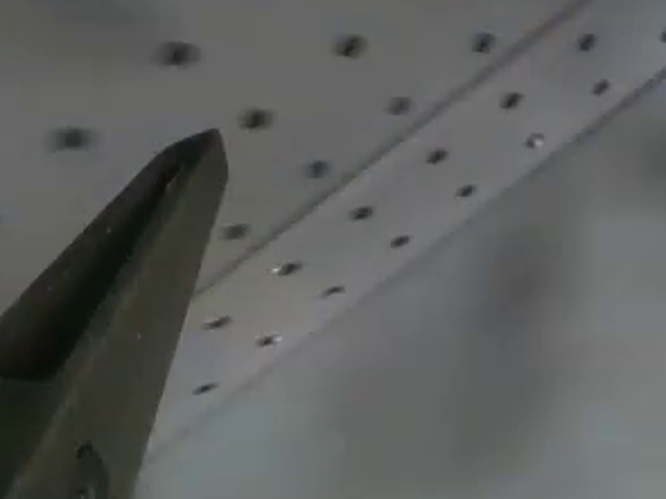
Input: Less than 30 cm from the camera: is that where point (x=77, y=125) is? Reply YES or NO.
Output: YES
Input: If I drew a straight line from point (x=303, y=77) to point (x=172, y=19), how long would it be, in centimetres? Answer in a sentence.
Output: As the crow flies, point (x=303, y=77) to point (x=172, y=19) is 3 cm.
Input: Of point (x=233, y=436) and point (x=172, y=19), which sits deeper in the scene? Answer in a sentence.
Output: Given point (x=233, y=436) and point (x=172, y=19), the farther one from the lens is point (x=233, y=436).
